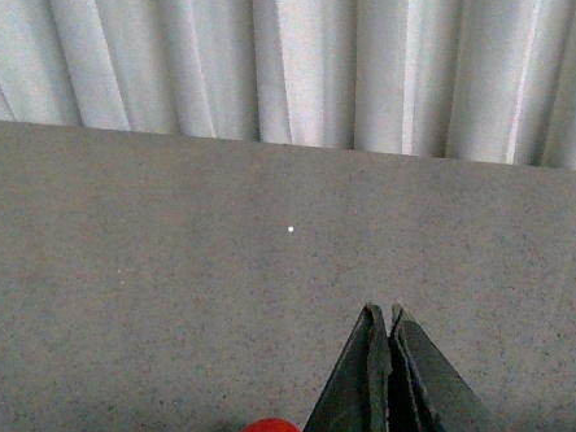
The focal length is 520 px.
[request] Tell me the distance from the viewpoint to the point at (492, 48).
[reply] ~60.1 centimetres
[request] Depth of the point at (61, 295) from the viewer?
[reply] ~48.6 centimetres
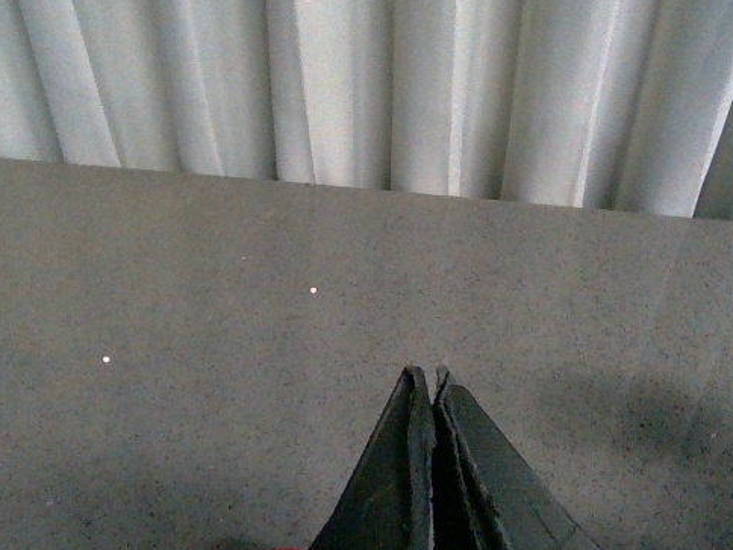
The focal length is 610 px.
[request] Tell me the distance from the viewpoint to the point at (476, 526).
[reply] ~7.1 centimetres
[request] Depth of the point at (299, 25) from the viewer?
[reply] ~58.1 centimetres
